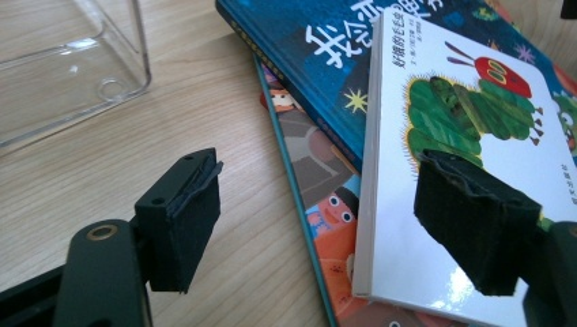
Input: Distance of the white caterpillar board book @ <470, 102> from the lens, in cm? No need to be exact.
Output: Approximately 17cm
Input: What's the straight distance from the blue book @ <306, 48> over to the surface at <146, 100>, in cm? No need to be exact.
Output: Approximately 10cm
Input: Depth to the blue book @ <306, 48>, please. Report lengths in cm. No need to be exact.
Output: Approximately 17cm
Input: closest to cam between the surface at <45, 196> and the surface at <67, 53>?
Output: The surface at <45, 196>
Input: Quick sanity check: the surface at <49, 63> more than 7cm out from the camera? (yes/no)
Output: Yes
